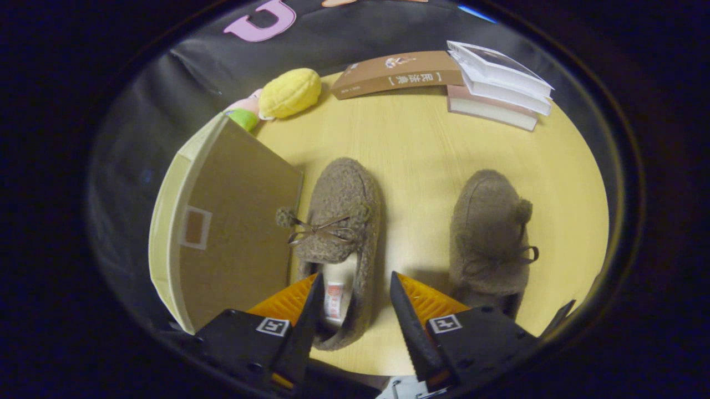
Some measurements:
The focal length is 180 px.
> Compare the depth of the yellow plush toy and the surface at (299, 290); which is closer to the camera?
surface at (299, 290)
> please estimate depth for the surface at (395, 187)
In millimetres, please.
222
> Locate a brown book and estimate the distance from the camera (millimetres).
(396, 73), 237 millimeters
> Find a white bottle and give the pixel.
not in this picture
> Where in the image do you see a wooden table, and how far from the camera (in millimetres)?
(416, 149), 234 millimeters
